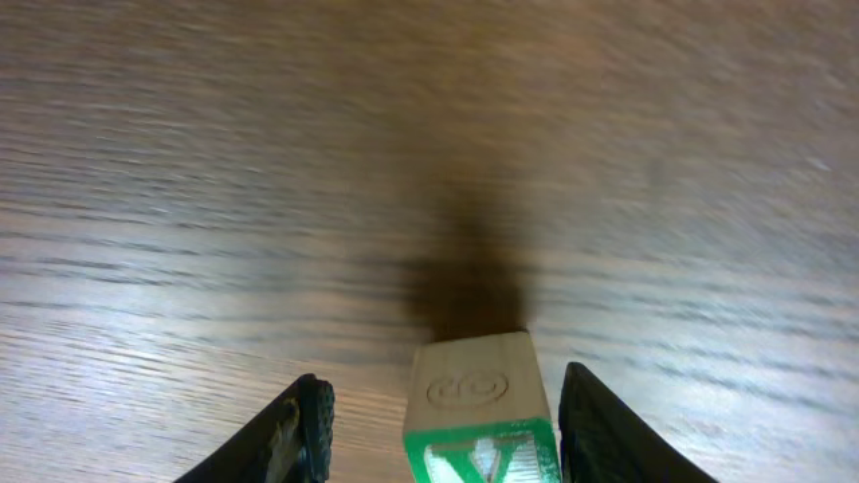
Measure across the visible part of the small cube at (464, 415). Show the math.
Real span ~ 2.8 cm
Endpoints: (404, 422), (547, 406)
Apparent span = sqrt((547 - 404)**2 + (422 - 406)**2) = 144 px
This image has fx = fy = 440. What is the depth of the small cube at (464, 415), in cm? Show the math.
Depth = focal length * real span / apparent span = 440 * 2.8 / 144 = 8.6 cm
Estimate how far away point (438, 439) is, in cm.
8.3
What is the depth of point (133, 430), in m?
0.13
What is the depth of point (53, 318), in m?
0.12
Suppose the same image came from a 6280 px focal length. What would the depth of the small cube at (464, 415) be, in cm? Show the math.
Depth = focal length * real span / apparent span = 6280 * 2.8 / 144 = 122.1 cm
